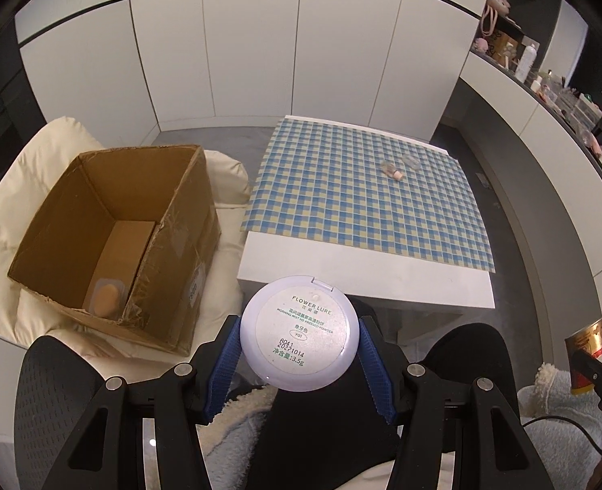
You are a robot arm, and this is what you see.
Tell me which of the peach-coloured puff near 106,298 and the open cardboard box near 137,244 sits nearer to the lens.
=> It's the peach-coloured puff.
how far away is the surface at 161,240 from the camera in this shot
=> Depth: 9.9 inches.
Distance from the peach-coloured puff near 106,298 to the open cardboard box near 137,244?
=> Around 6.0 inches.
Please compare the surface at 398,270 and the surface at 186,376 and say which is nearer to the camera.
=> The surface at 186,376 is nearer.
What is the direct line distance between the surface at 453,218 and the surface at 398,270?
=> Close to 9.6 inches.
Distance of the surface at 323,94 from the lens?
=> Estimated at 47.8 inches.
